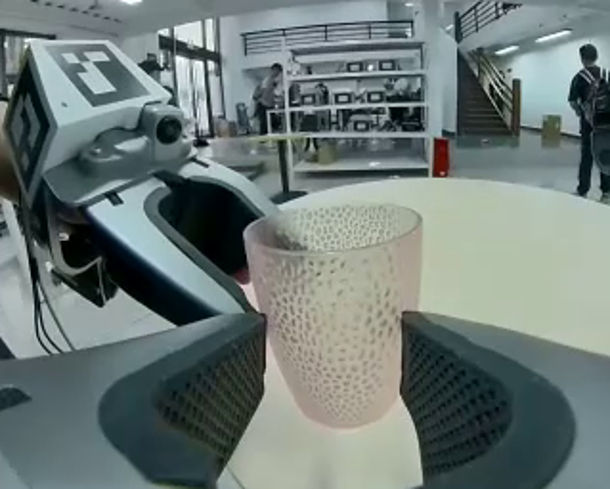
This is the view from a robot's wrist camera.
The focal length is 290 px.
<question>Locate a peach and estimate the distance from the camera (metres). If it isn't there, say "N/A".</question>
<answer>N/A</answer>
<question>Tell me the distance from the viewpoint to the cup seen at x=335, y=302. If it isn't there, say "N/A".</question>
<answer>0.11 m</answer>
